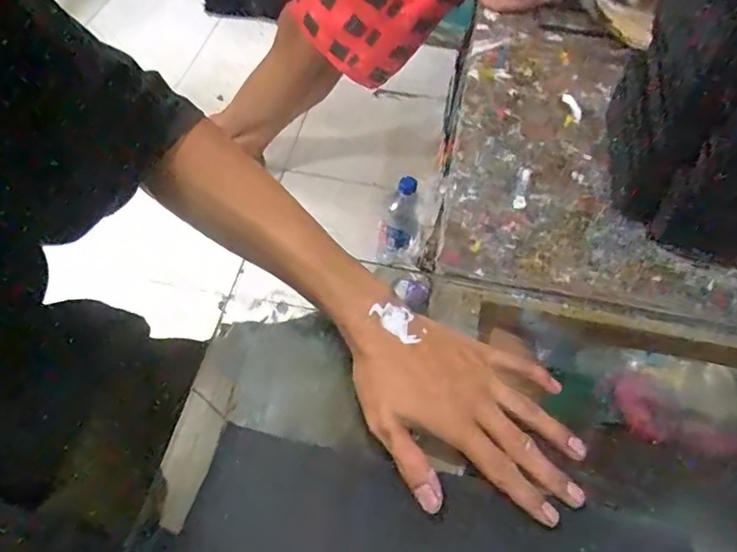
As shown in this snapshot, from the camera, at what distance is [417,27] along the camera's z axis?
790 millimetres

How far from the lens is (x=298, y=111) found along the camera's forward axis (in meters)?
1.41

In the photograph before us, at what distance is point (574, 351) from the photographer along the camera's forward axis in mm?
456

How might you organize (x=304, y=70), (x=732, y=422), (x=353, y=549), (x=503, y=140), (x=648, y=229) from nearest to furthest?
(x=353, y=549), (x=732, y=422), (x=648, y=229), (x=503, y=140), (x=304, y=70)

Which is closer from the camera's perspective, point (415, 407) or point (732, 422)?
point (415, 407)

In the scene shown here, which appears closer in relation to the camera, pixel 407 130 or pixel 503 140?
pixel 503 140

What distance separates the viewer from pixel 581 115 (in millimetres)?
585

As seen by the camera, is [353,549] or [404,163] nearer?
[353,549]

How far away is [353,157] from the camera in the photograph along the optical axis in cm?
144.3

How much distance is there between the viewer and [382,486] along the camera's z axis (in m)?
0.37

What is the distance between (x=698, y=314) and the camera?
1.516 ft

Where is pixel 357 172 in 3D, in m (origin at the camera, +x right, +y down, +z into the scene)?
(-0.030, -0.279, 1.431)

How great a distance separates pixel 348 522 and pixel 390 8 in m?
0.72

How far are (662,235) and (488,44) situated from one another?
1.059 feet

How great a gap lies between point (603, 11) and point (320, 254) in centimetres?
50.5

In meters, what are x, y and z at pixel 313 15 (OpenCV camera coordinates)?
(-0.097, -0.460, 0.933)

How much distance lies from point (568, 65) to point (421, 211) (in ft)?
1.35

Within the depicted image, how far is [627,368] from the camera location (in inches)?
17.44

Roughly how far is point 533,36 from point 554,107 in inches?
5.55

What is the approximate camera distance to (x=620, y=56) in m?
0.66

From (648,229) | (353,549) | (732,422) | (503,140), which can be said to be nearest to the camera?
(353,549)

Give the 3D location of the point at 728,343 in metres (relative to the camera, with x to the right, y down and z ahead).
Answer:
(0.305, 0.057, 0.452)

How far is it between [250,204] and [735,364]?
42.2 cm
